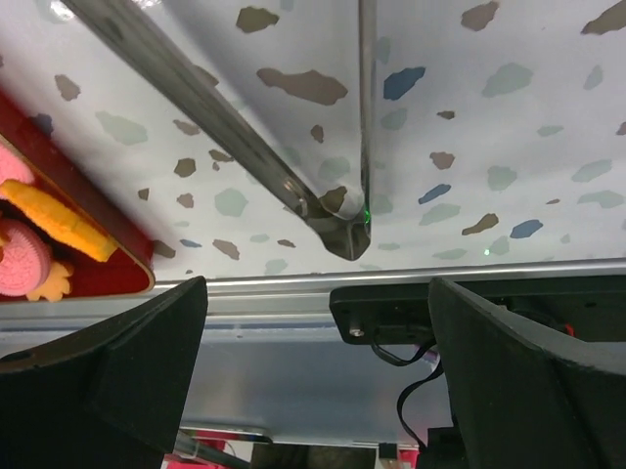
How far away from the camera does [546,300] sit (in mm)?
222

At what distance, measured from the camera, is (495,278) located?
222 millimetres

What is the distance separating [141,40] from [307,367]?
0.302 metres

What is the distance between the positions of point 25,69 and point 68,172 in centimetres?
4.4

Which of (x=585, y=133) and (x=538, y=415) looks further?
(x=585, y=133)

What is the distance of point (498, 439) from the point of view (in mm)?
93

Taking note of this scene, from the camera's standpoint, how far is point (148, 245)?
215 millimetres

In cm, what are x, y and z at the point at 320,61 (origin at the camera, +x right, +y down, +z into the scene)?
(0.0, -6.0, 12.7)

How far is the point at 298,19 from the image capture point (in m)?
0.117

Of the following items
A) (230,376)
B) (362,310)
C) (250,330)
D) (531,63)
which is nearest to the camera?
(531,63)

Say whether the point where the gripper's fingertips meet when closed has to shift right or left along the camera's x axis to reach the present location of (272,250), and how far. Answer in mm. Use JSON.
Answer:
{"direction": "left", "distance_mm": 26}

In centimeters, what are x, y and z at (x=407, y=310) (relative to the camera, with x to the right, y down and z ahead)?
(5.5, 4.4, 24.5)

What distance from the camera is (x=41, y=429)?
6.2cm

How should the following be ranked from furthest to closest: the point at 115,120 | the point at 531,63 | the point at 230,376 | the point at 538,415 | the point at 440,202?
the point at 230,376
the point at 440,202
the point at 115,120
the point at 531,63
the point at 538,415

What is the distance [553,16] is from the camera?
0.363ft

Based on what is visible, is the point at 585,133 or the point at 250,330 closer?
the point at 585,133

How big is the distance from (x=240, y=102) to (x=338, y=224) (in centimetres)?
7.5

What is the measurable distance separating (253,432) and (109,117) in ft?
1.888

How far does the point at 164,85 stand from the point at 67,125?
53 millimetres

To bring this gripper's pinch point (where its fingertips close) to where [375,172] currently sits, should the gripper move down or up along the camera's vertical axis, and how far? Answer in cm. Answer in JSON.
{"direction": "up", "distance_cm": 4.7}

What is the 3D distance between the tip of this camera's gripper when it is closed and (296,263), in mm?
79

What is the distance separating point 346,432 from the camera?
576 millimetres

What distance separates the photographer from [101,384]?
0.254 ft

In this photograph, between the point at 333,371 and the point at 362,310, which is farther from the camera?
the point at 333,371

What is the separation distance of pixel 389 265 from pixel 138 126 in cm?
14.5

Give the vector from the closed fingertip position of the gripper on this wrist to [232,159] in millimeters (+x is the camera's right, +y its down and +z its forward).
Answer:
(-37, -53, 16)

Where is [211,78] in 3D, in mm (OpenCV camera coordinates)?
(-39, -57, 135)
